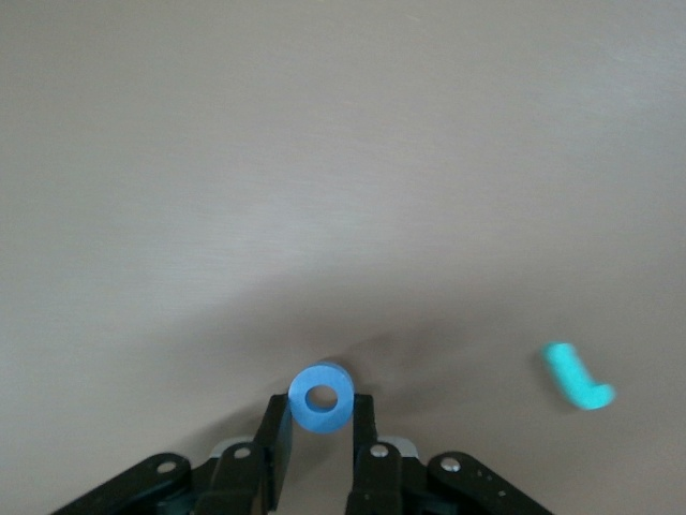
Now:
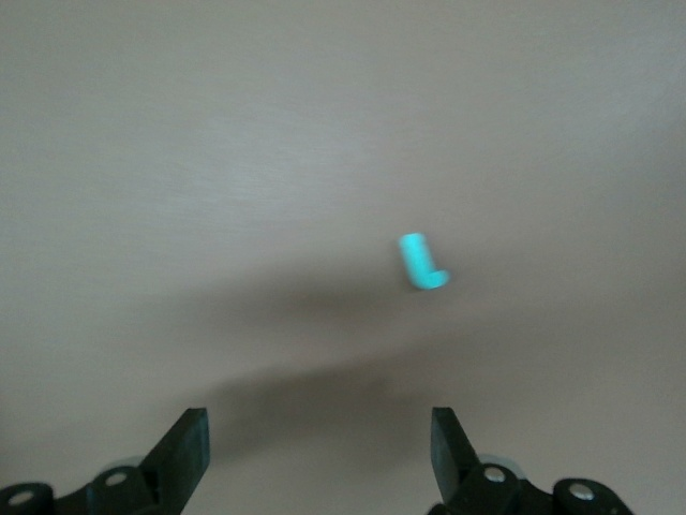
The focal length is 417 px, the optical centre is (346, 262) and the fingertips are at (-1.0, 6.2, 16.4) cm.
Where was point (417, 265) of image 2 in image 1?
[572, 379]
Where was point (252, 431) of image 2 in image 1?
out of view
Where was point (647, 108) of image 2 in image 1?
out of view
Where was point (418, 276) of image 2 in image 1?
[576, 392]
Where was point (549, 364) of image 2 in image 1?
out of view
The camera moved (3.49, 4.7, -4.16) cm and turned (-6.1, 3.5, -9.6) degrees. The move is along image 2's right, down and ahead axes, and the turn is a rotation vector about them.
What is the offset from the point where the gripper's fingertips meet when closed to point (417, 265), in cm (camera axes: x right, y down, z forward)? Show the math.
In image 1: (572, 379)
Lens distortion: small
Without the rotation = (572, 379) rotated by (6.1, -3.5, 9.6) degrees = (517, 362)
Parallax in x = 517 - 417 = 100 px
Pixels from centre = 517 - 346 = 171 px
Depth = (focal length * move right - pixels from centre * move ahead) / parallax = (417 * 3.49 - 171 * (-4.16)) / 100 = (1455.33 - (-711.36)) / 100 = 2166.69 / 100 = 21.7 cm
Right of the camera = (x - centre x) * depth / focal length = (417 - 346) * 21.7 / 417 = 3.7 cm
Down from the camera = (y - centre y) * depth / focal length = (265 - 262) * 21.7 / 417 = 0.2 cm
From the fingertips = (right, down, depth) - fingertips = (3.7, 0.2, 21.7) - (-1.0, 6.2, 16.4) = (4.7, -6.0, 5.3) cm
Between the fingers? no
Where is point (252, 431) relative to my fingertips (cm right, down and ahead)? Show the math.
In image 1: out of view, so can't triangulate
Depth by eye: about 22.9 cm
Right of the camera = (x - centre x) * depth / focal length = (252 - 346) * 22.9 / 417 = -5.2 cm
Down from the camera = (y - centre y) * depth / focal length = (431 - 262) * 22.9 / 417 = 9.3 cm
From the fingertips = (right, down, depth) - fingertips = (-5.2, 9.3, 22.9) - (-1.0, 6.2, 16.4) = (-4.2, 3.1, 6.5) cm
Between the fingers? no
